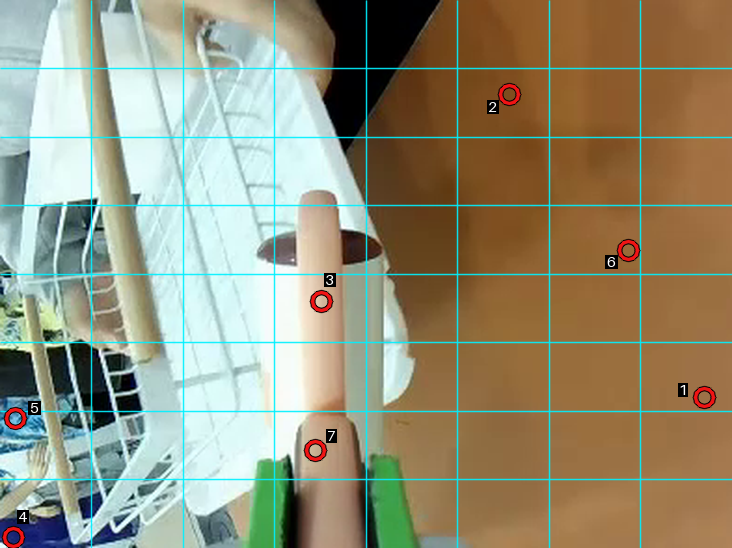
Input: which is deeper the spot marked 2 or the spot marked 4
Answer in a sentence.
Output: Between the spot marked 2 and the spot marked 4, the object deeper in the scene is the spot marked 4.
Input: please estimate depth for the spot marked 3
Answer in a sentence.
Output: The photo places the spot marked 3 at a depth of 7.7 inches.
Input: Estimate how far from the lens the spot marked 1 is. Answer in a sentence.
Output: Looking through the camera, the spot marked 1 is about 13.3 inches away.
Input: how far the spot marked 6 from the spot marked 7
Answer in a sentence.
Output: The distance separating the spot marked 6 and the spot marked 7 is roughly 10.4 inches.
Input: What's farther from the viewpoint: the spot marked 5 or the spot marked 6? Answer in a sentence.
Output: Checking the spot marked 5 against the spot marked 6, the farther from the camera turns out to be the spot marked 5.
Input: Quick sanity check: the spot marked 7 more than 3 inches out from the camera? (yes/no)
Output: yes
